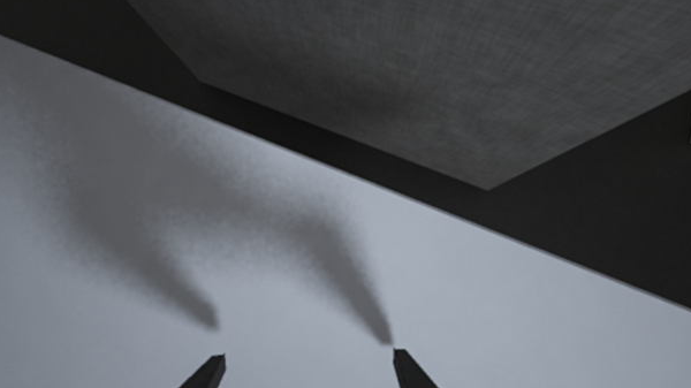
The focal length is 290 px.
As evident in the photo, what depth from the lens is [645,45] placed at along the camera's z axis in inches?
13.80

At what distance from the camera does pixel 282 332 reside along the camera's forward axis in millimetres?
151

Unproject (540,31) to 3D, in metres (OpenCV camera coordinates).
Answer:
(0.259, -0.215, 0.387)

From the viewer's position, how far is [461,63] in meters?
0.50

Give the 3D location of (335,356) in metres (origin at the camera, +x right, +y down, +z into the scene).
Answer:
(-0.005, 0.081, 0.147)

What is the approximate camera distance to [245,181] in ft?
0.55

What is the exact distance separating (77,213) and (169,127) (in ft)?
0.23

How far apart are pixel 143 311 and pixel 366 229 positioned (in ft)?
0.41

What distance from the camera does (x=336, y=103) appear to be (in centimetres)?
82.0

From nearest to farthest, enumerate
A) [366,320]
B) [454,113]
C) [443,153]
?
[366,320]
[454,113]
[443,153]

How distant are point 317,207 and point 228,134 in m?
0.07

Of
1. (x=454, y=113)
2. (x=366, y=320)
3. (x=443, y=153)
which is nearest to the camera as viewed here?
(x=366, y=320)

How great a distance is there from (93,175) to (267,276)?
121 millimetres

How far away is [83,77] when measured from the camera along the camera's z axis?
18.7cm

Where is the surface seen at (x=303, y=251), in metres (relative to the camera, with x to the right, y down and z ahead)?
(-0.022, 0.031, 0.159)

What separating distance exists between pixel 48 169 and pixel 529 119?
66.4cm

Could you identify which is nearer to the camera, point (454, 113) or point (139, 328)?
point (139, 328)

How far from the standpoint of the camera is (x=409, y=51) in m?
0.52

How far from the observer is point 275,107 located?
3.435ft

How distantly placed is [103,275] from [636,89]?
624 millimetres

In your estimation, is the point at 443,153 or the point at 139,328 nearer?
the point at 139,328

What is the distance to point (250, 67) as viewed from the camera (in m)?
0.83
